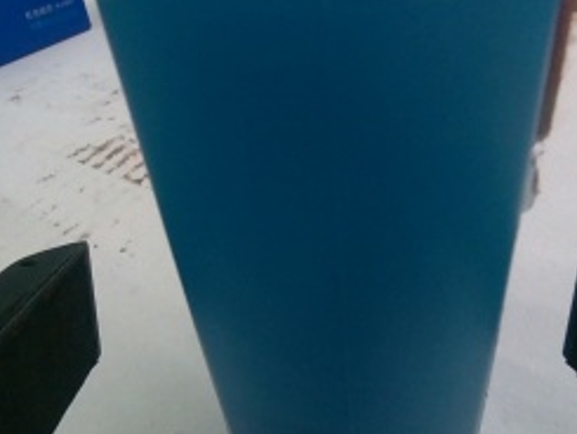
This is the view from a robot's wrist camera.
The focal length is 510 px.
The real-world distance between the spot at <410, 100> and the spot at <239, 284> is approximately 2.5 cm.
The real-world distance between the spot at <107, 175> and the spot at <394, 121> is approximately 23.5 cm.
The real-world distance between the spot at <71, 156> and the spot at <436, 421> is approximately 25.7 cm.
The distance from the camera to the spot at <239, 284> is 5.3 cm.
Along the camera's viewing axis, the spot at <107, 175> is 25.3 cm out.
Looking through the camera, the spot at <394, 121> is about 4.0 cm away.
